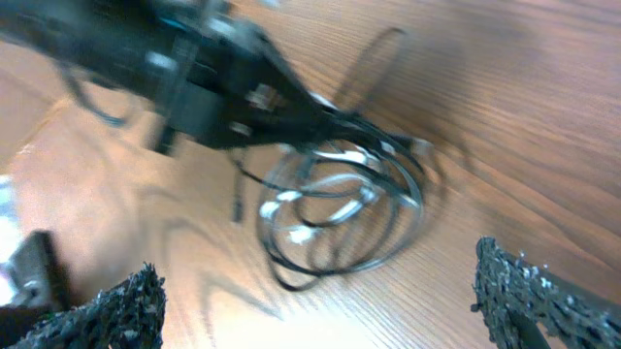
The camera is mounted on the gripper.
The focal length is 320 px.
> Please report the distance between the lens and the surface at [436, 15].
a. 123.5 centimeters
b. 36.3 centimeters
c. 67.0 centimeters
b. 36.3 centimeters
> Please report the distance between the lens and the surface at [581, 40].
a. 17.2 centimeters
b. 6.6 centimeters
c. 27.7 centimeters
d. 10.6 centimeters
c. 27.7 centimeters
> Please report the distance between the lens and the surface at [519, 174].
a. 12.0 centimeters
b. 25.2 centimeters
b. 25.2 centimeters
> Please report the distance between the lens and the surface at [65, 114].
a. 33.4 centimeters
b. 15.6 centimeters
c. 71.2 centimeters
c. 71.2 centimeters
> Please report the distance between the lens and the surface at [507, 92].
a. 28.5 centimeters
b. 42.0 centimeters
a. 28.5 centimeters
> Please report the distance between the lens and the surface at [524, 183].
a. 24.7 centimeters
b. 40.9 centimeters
a. 24.7 centimeters
